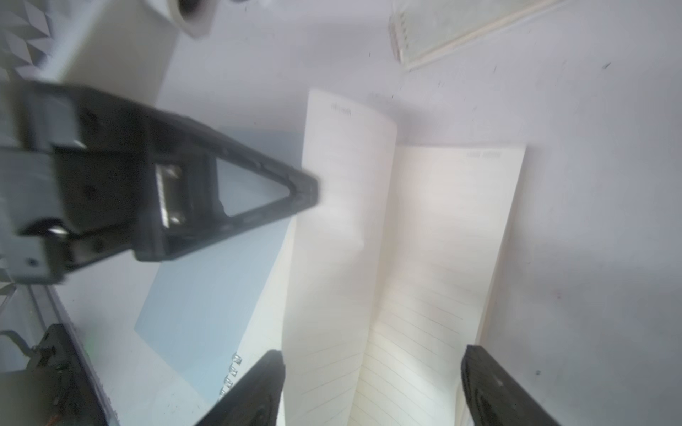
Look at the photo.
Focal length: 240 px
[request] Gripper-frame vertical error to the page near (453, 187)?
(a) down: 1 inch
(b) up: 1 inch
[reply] b
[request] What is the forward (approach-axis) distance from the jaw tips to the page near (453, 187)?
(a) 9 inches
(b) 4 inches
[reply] b
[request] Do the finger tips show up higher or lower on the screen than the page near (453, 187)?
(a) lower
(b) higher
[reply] a
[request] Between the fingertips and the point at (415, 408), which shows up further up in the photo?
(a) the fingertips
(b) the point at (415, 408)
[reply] a
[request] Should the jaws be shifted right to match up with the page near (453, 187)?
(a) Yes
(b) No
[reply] a
